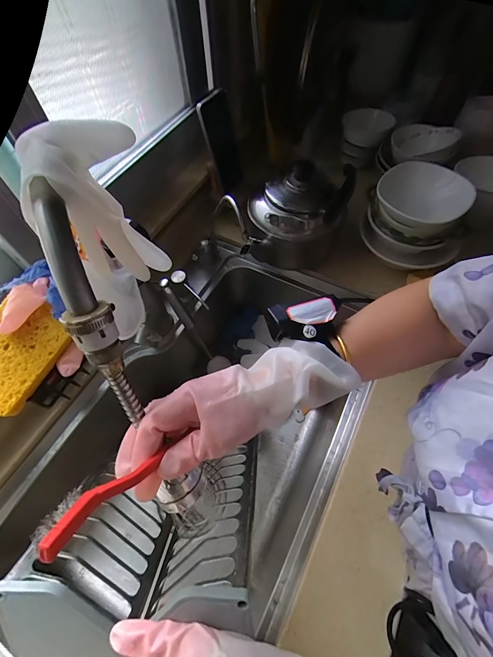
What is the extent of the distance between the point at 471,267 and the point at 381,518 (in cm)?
34.0

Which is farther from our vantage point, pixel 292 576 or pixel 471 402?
pixel 292 576

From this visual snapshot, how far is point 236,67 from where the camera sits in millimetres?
670

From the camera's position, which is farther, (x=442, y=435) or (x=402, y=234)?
(x=402, y=234)

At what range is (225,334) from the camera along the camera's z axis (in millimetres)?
838

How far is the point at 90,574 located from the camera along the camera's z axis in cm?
55.7

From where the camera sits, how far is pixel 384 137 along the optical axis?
0.687m

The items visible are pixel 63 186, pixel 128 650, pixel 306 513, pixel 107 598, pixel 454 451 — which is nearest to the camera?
pixel 63 186

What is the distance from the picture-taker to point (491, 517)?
18.9 cm

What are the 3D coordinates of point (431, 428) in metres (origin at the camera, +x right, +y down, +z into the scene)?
(0.149, 0.081, 0.249)

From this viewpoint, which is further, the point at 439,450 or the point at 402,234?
the point at 402,234

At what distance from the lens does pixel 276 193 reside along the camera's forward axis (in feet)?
1.811

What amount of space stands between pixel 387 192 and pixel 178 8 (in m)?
0.475

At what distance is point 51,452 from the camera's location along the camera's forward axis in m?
0.497

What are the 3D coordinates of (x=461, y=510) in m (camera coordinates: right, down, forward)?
(0.144, 0.122, 0.207)

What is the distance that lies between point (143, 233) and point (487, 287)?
0.392 meters

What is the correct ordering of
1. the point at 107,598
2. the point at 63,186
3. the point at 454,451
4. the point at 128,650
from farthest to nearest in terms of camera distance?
the point at 107,598 > the point at 128,650 > the point at 454,451 > the point at 63,186

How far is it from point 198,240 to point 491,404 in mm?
574

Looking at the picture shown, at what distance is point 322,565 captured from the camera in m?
0.394

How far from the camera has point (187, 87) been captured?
1.949ft

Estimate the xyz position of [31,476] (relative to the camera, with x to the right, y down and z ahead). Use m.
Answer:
(-0.336, 0.231, 0.482)

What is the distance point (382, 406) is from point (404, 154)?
608 millimetres

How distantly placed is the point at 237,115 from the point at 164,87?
26.9 centimetres
